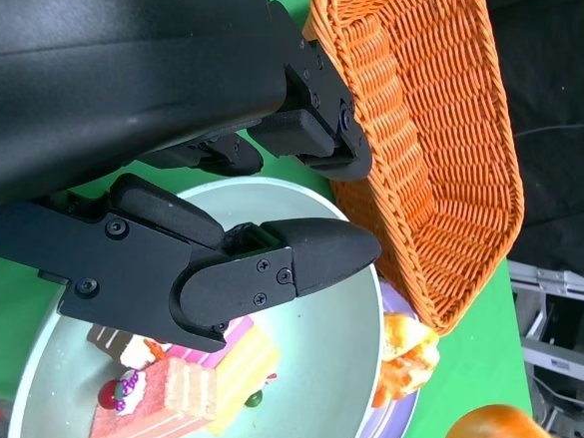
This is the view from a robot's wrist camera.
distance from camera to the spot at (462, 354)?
50.1 cm
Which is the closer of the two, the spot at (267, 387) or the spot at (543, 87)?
the spot at (267, 387)
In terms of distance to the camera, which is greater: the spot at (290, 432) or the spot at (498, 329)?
the spot at (498, 329)
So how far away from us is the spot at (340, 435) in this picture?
24.3 cm
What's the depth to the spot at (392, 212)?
27.3 cm
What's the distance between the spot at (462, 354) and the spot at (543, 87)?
52.5 cm
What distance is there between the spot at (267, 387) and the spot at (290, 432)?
3.4 cm
